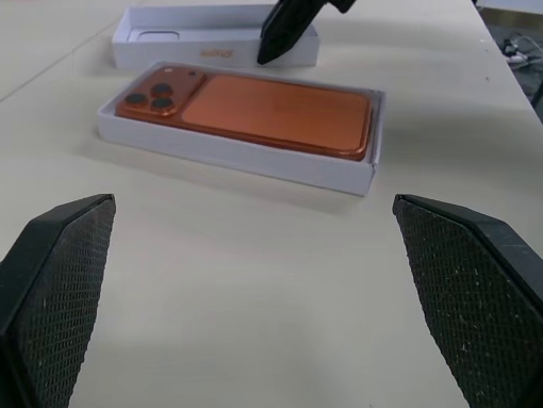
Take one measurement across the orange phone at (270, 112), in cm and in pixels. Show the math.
Actual size ≈ 15.4 cm
Opposite edges: (132, 90), (368, 128)
Size in pixels = √((368 - 132)² + (128 - 90)²) = 239 px
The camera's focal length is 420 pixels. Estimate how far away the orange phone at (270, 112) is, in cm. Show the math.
Distance from the camera = focal length × actual size / size in pixels = 420 × 15.4 / 239 = 27.1 cm
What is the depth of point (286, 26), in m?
0.329
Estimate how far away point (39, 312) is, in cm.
6.2
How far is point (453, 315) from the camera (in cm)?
7.8
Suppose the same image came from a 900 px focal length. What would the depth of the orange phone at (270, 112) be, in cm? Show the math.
Distance from the camera = focal length × actual size / size in pixels = 900 × 15.4 / 239 = 58.0 cm
